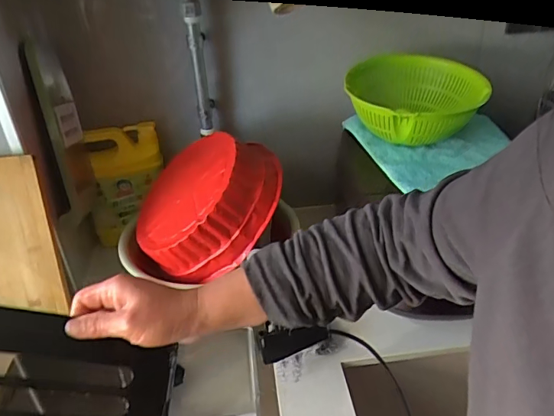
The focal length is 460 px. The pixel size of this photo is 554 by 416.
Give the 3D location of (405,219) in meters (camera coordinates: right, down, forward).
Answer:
(0.112, 0.010, 0.399)

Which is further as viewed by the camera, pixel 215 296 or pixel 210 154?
pixel 210 154

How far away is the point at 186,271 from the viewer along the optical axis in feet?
2.14

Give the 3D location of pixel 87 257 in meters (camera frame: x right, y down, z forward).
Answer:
(-0.346, 0.090, 0.831)

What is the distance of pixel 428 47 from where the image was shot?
0.80 metres

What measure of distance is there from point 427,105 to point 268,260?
0.47 meters

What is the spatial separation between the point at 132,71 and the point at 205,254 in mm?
310

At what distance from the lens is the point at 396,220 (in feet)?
1.34

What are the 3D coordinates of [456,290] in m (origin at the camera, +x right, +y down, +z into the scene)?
(0.149, 0.069, 0.379)

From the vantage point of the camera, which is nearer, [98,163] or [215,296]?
[215,296]

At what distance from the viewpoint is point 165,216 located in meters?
0.65

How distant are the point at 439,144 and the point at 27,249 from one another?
0.61m

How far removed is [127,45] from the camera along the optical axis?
0.57 m

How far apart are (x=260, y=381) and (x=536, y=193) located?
0.47 metres

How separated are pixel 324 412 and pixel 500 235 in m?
0.38

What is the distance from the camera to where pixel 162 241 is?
64.6 centimetres

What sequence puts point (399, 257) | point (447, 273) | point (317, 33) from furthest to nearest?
point (317, 33) → point (399, 257) → point (447, 273)

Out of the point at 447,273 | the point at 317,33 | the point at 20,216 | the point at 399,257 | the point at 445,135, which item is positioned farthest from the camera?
the point at 317,33

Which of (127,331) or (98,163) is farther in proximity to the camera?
(98,163)

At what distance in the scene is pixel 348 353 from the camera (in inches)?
24.86

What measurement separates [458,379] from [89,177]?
720 mm

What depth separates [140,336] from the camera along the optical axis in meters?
0.39

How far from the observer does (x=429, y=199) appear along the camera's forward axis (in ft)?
1.25
